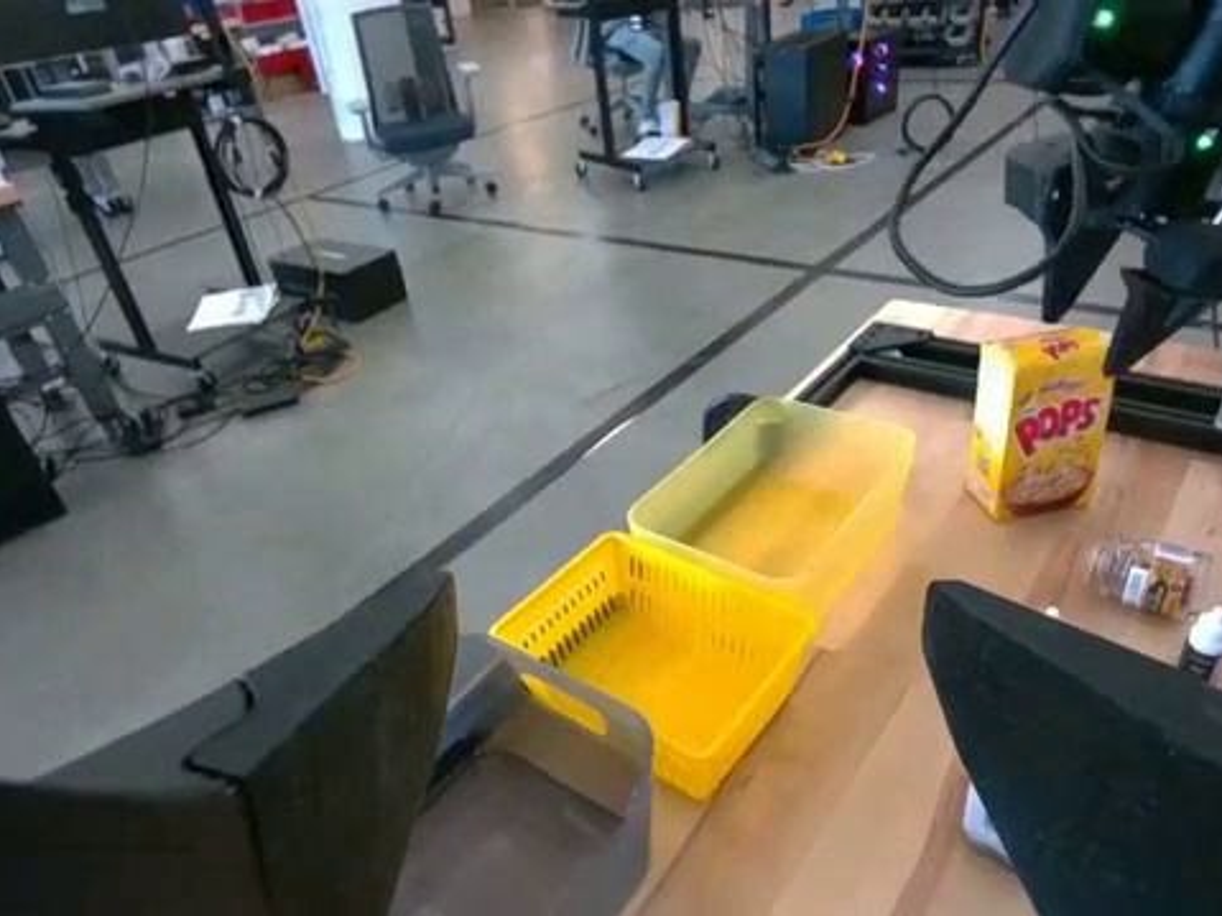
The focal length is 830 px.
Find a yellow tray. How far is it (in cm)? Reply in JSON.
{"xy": [679, 639], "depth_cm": 51.6}
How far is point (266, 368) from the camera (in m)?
3.01
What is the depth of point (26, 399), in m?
2.80
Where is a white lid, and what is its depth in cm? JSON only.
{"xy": [1213, 626], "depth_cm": 43.0}
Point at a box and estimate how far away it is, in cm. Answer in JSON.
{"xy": [1044, 384], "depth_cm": 52.3}
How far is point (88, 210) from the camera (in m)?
2.76
